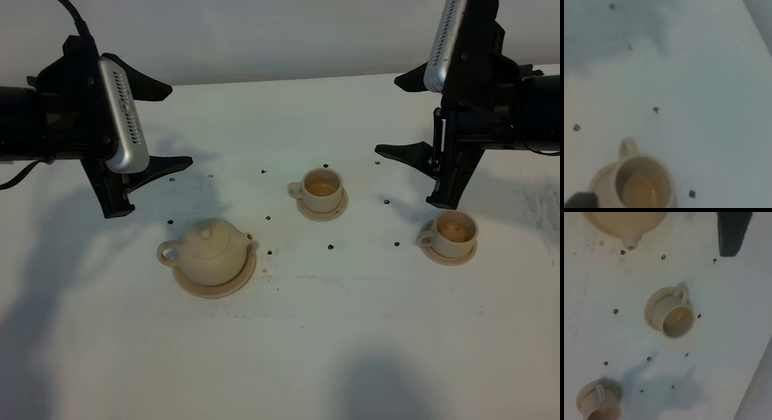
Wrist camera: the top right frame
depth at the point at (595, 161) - 14.8 in
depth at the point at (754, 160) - 18.3 in
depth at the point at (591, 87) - 16.4 in
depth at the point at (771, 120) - 20.1 in
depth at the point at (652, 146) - 16.2 in
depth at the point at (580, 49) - 17.0 in
